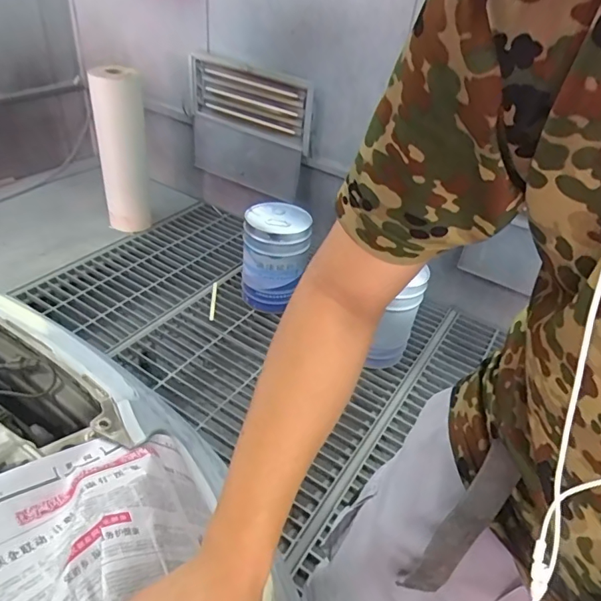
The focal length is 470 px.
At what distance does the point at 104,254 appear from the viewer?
2.12 meters

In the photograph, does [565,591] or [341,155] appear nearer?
[565,591]

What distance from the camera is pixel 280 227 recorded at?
1791 millimetres

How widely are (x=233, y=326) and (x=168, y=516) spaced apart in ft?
4.46

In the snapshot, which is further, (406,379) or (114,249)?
(114,249)

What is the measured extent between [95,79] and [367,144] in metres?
2.05

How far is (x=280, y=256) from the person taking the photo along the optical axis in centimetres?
174.9

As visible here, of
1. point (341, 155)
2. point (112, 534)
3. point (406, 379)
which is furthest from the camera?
point (341, 155)

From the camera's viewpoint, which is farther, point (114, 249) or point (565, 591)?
point (114, 249)

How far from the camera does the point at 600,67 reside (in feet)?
0.67

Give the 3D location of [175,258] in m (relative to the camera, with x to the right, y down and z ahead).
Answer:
(-0.577, -0.191, 2.165)

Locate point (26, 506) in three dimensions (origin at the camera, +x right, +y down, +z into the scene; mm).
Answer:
(-284, 214, 488)

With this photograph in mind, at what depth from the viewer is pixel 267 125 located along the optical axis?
2.06 meters

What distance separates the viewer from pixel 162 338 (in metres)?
1.77

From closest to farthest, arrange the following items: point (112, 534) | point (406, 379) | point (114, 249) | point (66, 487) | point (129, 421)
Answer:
point (112, 534) < point (66, 487) < point (129, 421) < point (406, 379) < point (114, 249)

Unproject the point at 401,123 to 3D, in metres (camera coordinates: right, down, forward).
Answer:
(0.063, -0.109, 0.291)

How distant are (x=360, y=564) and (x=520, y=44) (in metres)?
0.58

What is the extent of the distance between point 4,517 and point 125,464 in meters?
0.12

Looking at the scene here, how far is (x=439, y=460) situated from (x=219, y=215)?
2.20 m

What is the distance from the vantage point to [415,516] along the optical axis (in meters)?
0.51

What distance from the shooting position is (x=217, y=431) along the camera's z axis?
5.037 ft

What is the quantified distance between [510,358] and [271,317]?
4.986 feet

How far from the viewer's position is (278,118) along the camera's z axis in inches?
80.85
